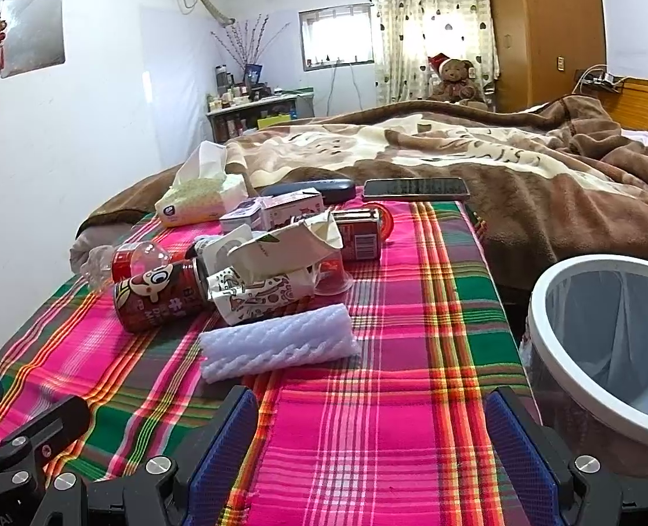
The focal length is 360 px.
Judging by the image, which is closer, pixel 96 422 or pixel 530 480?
pixel 530 480

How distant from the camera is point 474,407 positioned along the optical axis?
17.9cm

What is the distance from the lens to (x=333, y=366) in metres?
0.231

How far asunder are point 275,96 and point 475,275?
254.1cm

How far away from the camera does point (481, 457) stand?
15.0 cm

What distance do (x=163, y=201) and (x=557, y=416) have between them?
59.1cm

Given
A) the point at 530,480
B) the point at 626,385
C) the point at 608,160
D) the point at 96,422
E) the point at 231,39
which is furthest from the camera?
the point at 231,39

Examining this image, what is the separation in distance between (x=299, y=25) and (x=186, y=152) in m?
1.327

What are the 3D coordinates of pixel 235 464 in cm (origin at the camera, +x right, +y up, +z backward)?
(-2.7, -5.6, -8.8)

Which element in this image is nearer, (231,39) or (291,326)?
(291,326)

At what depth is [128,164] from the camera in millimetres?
1683

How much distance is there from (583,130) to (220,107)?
231.8cm

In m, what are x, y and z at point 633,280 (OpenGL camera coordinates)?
(0.320, -0.008, -0.271)

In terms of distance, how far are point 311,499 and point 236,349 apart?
0.364 ft

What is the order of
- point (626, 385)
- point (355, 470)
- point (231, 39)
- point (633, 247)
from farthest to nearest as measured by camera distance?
point (231, 39), point (633, 247), point (626, 385), point (355, 470)

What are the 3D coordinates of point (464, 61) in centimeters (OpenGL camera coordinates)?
(95.8, 150.6, -216.7)

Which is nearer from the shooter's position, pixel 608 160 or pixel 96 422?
pixel 96 422

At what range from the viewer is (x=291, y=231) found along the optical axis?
25.8 cm

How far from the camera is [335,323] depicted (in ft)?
0.753

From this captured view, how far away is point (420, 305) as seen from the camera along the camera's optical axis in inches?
10.88

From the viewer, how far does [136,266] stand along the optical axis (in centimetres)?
34.1

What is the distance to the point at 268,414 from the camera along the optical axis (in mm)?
201

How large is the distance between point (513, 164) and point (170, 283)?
738 millimetres
